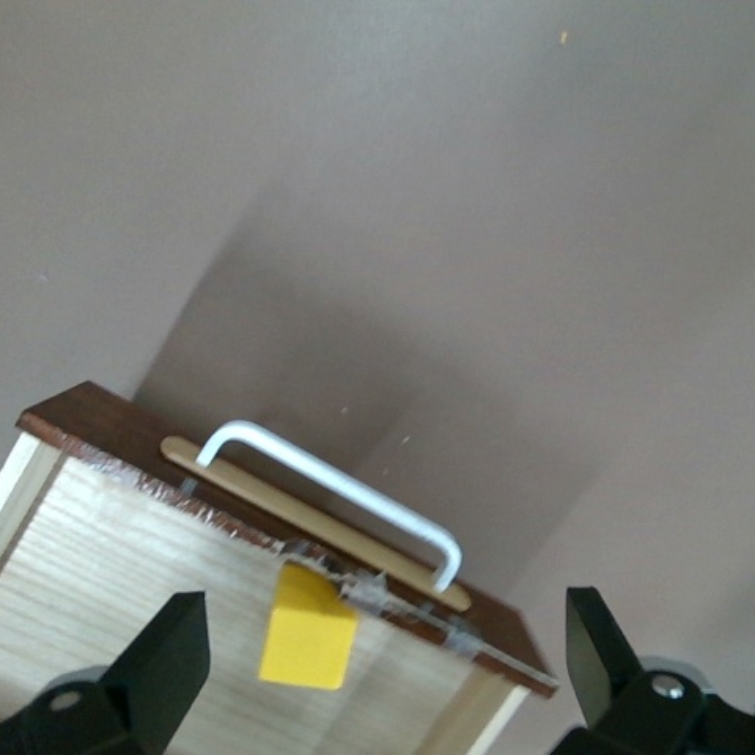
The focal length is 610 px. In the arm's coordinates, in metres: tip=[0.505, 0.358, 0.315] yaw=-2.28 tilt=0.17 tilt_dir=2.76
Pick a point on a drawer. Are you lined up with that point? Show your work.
Drawer: pixel (93, 584)
Where the gripper would land: (387, 346)
Error right in the image ≈ -0.183 m
Error up in the image ≈ -0.116 m
Image right, in the arm's axes = (cos(yaw), sin(yaw)) = (cos(-2.28), sin(-2.28)) = (-0.651, -0.759)
Image up, in the arm's axes = (-sin(yaw), cos(yaw)) = (0.759, -0.651)
Move = error right × image right + error up × image up = -0.183 × (-0.651, -0.759) + (-0.116) × (0.759, -0.651) = (0.031, 0.214) m
Target = tip + move = (0.505, 0.358) + (0.031, 0.214) = (0.536, 0.572) m
Length of the move = √(0.031² + 0.214²) = 0.216 m
Lined up (within 0.02 m)? 0.216 ≥ 0.02, so no
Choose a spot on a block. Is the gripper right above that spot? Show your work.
Block: pixel (310, 631)
Where the gripper would land: (387, 346)
Error right in the image ≈ -0.047 m
Error up in the image ≈ -0.128 m
Image right, in the arm's axes = (cos(yaw), sin(yaw)) = (cos(-2.28), sin(-2.28)) = (-0.651, -0.759)
Image up, in the arm's axes = (-sin(yaw), cos(yaw)) = (0.759, -0.651)
Move = error right × image right + error up × image up = -0.047 × (-0.651, -0.759) + (-0.128) × (0.759, -0.651) = (-0.067, 0.119) m
Target = tip + move = (0.505, 0.358) + (-0.067, 0.119) = (0.438, 0.477) m
Length of the move = √((-0.067)² + 0.119²) = 0.137 m
Lined up (within 0.02 m)? 0.137 ≥ 0.02, so no
